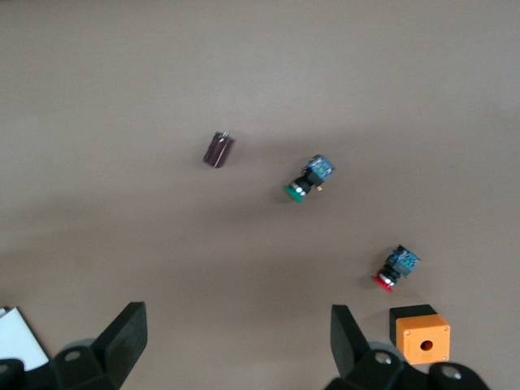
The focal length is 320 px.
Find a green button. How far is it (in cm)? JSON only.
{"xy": [309, 178], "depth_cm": 49.6}
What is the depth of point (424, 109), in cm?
49.4
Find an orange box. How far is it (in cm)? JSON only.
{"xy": [422, 340], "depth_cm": 52.1}
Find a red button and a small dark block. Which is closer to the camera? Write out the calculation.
Red button: pixel (395, 270), depth ≈ 53.5 cm
Small dark block: pixel (217, 149), depth ≈ 48.5 cm
Compare the depths: 48.5 < 53.5
Answer: small dark block
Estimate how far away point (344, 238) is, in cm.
54.6
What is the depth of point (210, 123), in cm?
49.9
